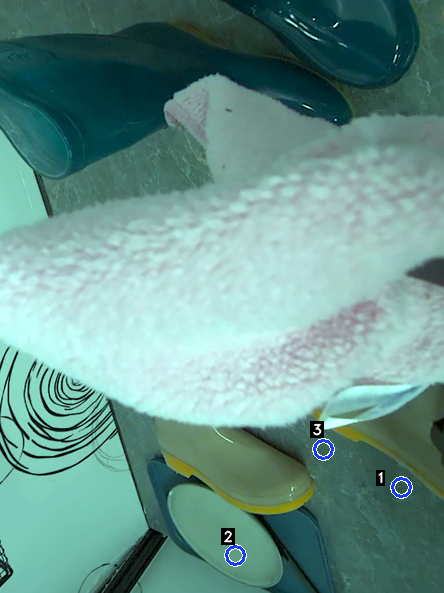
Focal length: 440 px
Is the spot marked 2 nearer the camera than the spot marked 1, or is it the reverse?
The nearer one is the spot marked 1.
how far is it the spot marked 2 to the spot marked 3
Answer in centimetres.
Best guess: 32.4cm.
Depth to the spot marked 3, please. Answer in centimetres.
It's about 66.1cm away.
